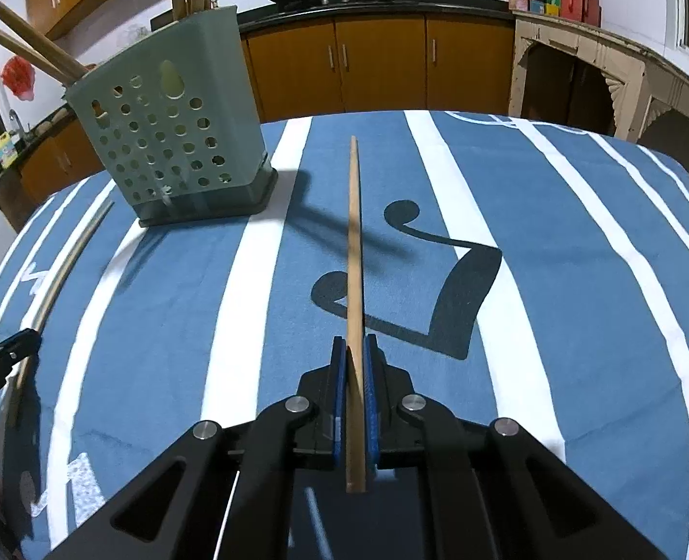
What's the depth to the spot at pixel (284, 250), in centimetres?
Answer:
17.9 cm or so.
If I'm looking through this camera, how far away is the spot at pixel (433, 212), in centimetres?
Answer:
About 18.7 cm.
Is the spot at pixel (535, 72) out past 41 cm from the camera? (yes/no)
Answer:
Yes
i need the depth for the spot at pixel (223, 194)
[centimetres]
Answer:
19.5 cm or so.
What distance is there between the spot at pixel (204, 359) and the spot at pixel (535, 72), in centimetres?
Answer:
They're about 161.2 cm apart.
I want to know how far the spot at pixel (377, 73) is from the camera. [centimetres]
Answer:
Roughly 107.2 cm.
